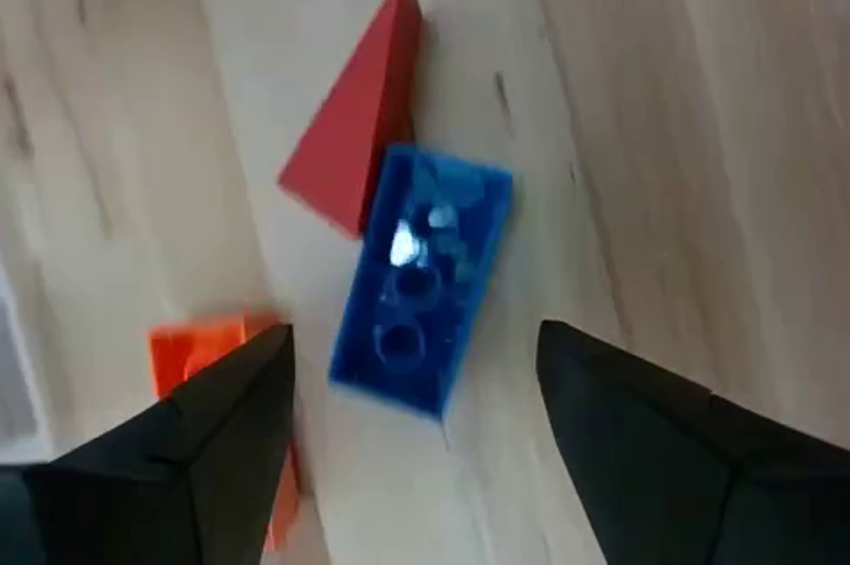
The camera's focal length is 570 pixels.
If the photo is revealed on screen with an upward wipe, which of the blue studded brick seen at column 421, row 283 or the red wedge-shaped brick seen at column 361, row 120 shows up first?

The blue studded brick

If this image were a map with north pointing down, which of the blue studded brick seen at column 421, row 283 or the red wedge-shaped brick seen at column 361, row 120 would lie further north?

The blue studded brick

